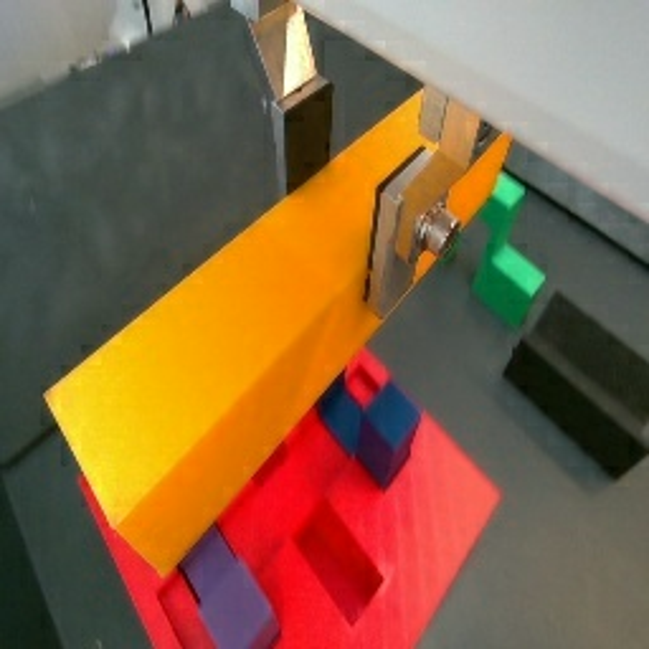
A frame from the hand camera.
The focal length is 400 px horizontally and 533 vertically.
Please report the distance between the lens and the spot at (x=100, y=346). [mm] Maybe 391 mm.
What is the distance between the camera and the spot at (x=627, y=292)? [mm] Around 462 mm.
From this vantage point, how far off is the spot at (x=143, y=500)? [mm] Maybe 105 mm.
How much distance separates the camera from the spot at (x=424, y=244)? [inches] About 5.1 in.
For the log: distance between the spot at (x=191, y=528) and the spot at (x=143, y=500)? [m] Best guess: 0.033 m.
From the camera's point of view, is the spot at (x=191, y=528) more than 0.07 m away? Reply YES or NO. YES
